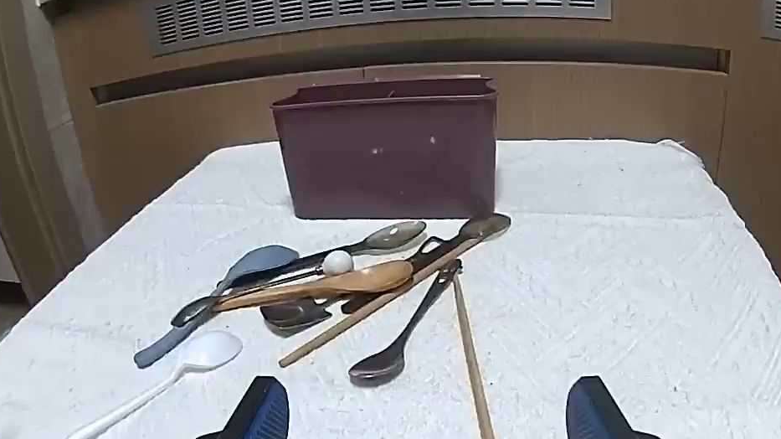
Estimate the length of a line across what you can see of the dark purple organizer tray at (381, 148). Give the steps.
True size ≈ 17.5 cm
Edge pixels: (282, 151), (495, 145)
Size in the image = sqrt((495 - 282)^2 + (151 - 145)^2) = 213 px
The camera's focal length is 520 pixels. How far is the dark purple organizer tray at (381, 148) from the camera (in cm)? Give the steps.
Distance = focal length * true size / size in the image = 520 * 17.5 / 213 = 42.7 cm
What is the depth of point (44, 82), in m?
0.589
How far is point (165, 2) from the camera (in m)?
0.557
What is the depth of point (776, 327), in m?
0.266
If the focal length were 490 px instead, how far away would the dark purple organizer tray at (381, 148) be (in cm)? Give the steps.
Distance = focal length * true size / size in the image = 490 * 17.5 / 213 = 40.3 cm
